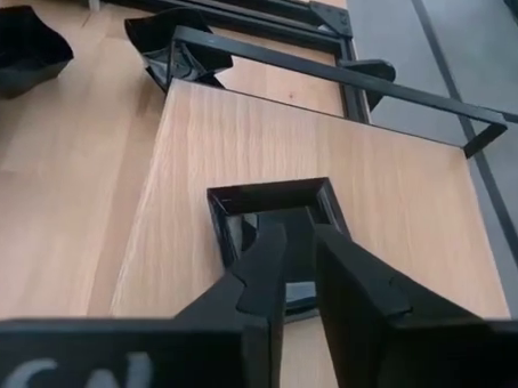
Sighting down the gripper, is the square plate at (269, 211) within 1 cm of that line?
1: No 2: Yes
1: No
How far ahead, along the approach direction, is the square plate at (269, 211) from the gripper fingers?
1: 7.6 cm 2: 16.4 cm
1: 7.6 cm
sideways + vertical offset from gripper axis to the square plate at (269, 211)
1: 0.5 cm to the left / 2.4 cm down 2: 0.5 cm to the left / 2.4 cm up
1: 0.5 cm to the left / 2.4 cm down
